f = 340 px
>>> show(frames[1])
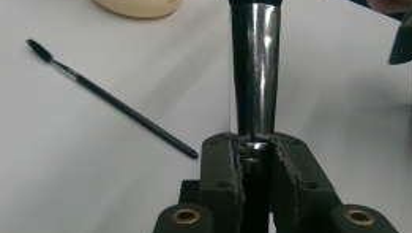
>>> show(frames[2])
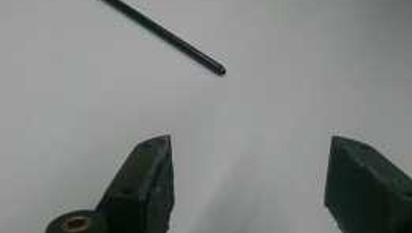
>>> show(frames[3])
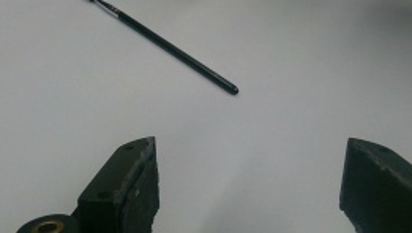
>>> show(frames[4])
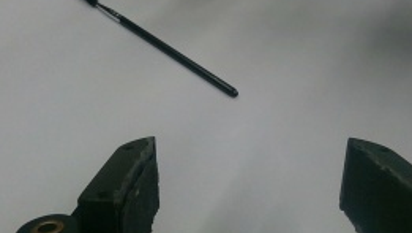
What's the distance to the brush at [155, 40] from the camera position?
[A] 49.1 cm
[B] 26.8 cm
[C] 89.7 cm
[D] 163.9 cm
B
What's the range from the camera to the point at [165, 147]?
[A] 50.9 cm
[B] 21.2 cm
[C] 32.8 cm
B
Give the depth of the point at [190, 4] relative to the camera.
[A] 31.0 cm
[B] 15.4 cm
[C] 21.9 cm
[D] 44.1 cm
A
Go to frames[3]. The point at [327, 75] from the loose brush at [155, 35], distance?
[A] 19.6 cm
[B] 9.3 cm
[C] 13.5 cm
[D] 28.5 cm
C
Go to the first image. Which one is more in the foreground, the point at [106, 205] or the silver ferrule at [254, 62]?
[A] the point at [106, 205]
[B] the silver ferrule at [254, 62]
B
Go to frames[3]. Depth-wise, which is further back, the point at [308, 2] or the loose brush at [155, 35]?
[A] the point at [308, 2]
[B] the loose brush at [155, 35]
A
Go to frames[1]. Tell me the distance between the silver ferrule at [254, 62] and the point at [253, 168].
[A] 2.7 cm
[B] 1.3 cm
A
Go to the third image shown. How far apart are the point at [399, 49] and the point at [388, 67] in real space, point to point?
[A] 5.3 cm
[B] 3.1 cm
B
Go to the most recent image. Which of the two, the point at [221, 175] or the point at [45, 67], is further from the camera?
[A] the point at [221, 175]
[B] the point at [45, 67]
B
